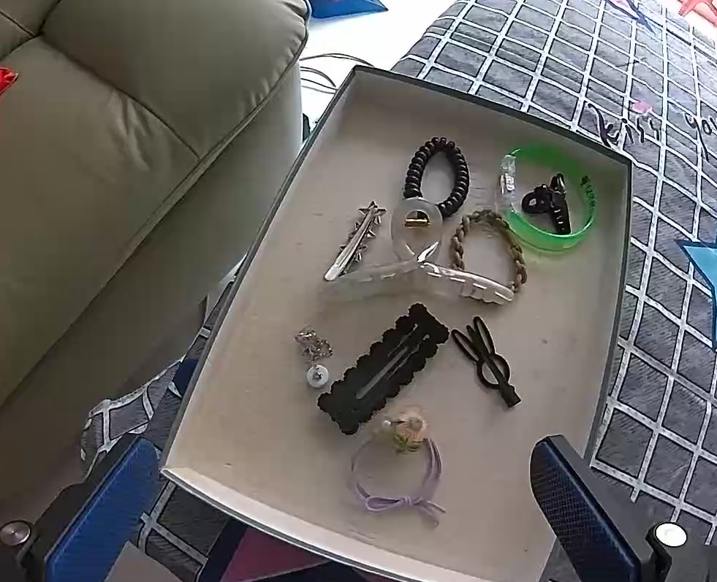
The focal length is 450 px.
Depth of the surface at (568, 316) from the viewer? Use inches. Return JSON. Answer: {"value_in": 10.4}
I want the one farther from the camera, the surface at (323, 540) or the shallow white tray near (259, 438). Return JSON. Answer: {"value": "shallow white tray near (259, 438)"}
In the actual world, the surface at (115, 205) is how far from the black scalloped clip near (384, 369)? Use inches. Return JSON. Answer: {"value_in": 14.5}
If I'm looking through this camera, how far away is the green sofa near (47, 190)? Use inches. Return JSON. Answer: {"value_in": 16.2}
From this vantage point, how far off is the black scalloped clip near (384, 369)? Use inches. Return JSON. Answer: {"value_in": 9.8}
